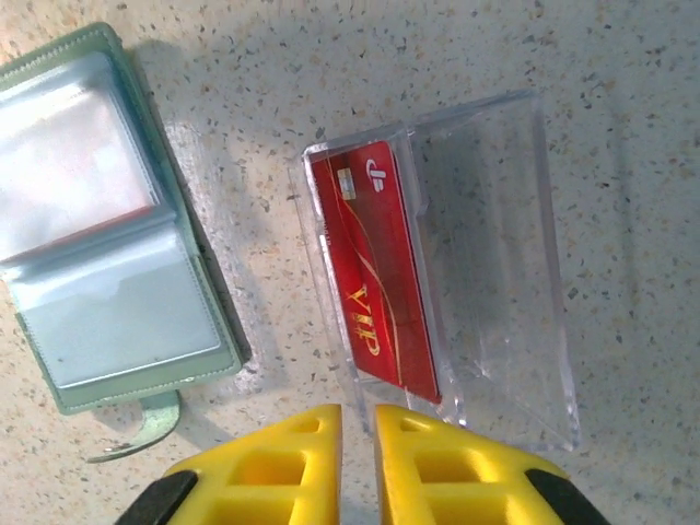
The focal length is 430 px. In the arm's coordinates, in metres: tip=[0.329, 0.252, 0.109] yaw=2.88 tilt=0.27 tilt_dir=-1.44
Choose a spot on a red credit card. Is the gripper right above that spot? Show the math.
Red credit card: pixel (377, 268)
Where the gripper would land: (375, 323)
Gap right in the image ≈ 0.001 m
Gap up in the image ≈ 0.022 m
Image right, in the arm's axes = (cos(yaw), sin(yaw)) = (cos(2.88), sin(2.88)) = (-0.966, 0.259)
Image up, in the arm's axes = (-sin(yaw), cos(yaw)) = (-0.259, -0.966)
Move = gap right × image right + gap up × image up = 0.001 × (-0.966, 0.259) + 0.022 × (-0.259, -0.966) = (-0.007, -0.021) m
Goal = tip + move = (0.329, 0.252) + (-0.007, -0.021) = (0.322, 0.231) m
Distance to move = √((-0.007)² + (-0.021)²) = 0.022 m
Lined up (within 0.02 m)? 0.022 ≥ 0.02, so no
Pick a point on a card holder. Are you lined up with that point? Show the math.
Card holder: pixel (109, 219)
Where the gripper would land: (375, 323)
Gap right in the image ≈ -0.115 m
Gap up in the image ≈ 0.036 m
Image right, in the arm's axes = (cos(yaw), sin(yaw)) = (cos(2.88), sin(2.88)) = (-0.966, 0.259)
Image up, in the arm's axes = (-sin(yaw), cos(yaw)) = (-0.259, -0.966)
Move = gap right × image right + gap up × image up = -0.115 × (-0.966, 0.259) + 0.036 × (-0.259, -0.966) = (0.102, -0.065) m
Goal = tip + move = (0.329, 0.252) + (0.102, -0.065) = (0.431, 0.187) m
Distance to move = √(0.102² + (-0.065)²) = 0.121 m
Lined up (within 0.02 m)? 0.121 ≥ 0.02, so no
